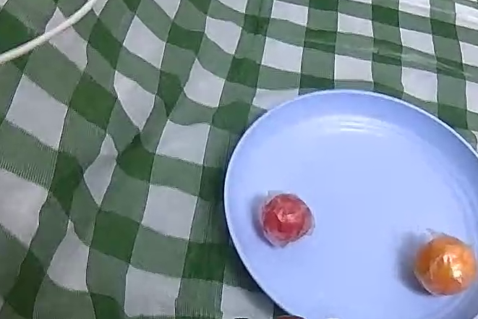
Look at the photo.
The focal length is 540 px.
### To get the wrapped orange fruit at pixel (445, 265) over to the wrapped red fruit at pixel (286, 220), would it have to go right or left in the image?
left

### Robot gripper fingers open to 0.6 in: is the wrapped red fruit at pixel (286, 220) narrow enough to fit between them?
no

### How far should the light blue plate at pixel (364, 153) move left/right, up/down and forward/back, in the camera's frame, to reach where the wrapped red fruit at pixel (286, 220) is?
2.2 in left; 1.8 in down; 2.6 in back

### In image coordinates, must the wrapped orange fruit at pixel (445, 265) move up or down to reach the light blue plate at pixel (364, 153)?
up

